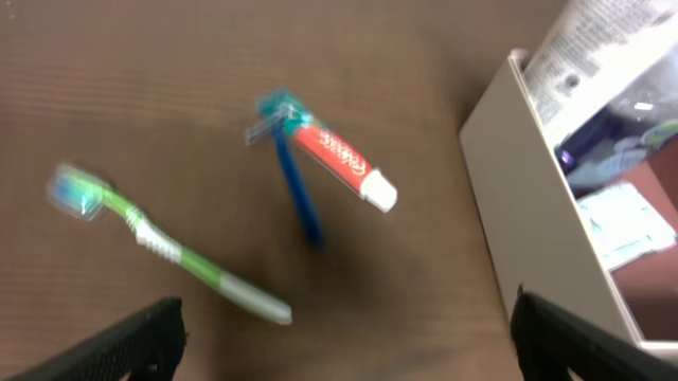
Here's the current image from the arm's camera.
- left or right of the gripper, the Colgate toothpaste tube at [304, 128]?
(A) right
(B) left
- (B) left
